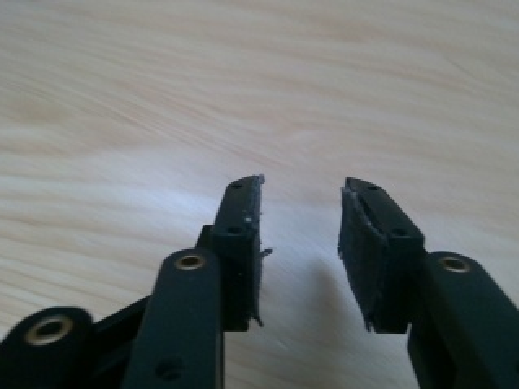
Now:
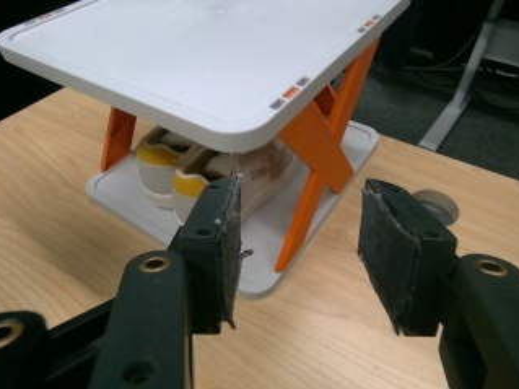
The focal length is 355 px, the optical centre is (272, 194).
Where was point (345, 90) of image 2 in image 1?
out of view
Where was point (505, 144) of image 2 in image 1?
out of view
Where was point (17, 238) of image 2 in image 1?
out of view
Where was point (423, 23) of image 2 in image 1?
out of view
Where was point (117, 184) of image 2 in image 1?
out of view
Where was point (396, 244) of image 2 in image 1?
on the gripper
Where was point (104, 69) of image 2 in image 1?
out of view
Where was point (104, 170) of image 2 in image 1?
out of view
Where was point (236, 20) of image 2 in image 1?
out of view
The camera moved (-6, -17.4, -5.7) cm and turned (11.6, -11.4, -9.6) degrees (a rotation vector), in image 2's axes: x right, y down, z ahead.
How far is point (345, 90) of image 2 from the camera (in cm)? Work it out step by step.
In image 1: out of view, so can't triangulate
Depth by eye ≈ 25.7 cm
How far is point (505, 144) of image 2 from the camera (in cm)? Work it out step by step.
In image 1: out of view, so can't triangulate
Depth by eye ≈ 137.1 cm
